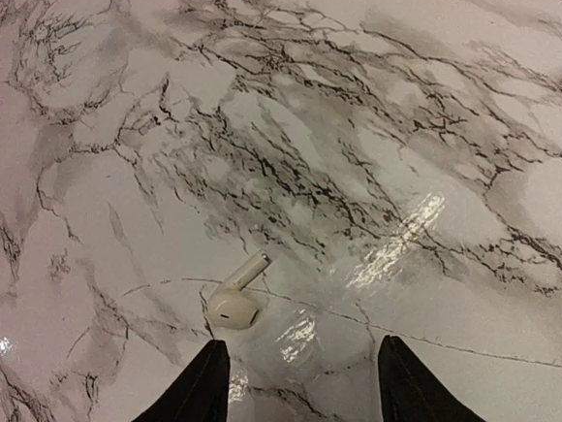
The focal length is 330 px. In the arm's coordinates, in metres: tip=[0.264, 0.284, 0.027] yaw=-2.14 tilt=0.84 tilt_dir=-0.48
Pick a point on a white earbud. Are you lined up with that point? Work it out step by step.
White earbud: pixel (231, 309)
Where the gripper would land if lowered vertically: (310, 350)
Error right in the picture ≈ -0.030 m
Error up in the picture ≈ 0.015 m
Picture right, in the arm's axes = (cos(yaw), sin(yaw)) = (cos(-2.14), sin(-2.14)) = (-0.539, -0.842)
Picture up, in the arm's axes = (-sin(yaw), cos(yaw)) = (0.842, -0.539)
Move = error right * picture right + error up * picture up = -0.030 * (-0.539, -0.842) + 0.015 * (0.842, -0.539) = (0.029, 0.017) m
New position = tip + move = (0.264, 0.284) + (0.029, 0.017) = (0.293, 0.301) m
Distance to move = sqrt(0.029^2 + 0.017^2) = 0.034 m
Lined up (within 0.02 m)? 0.034 >= 0.02, so no
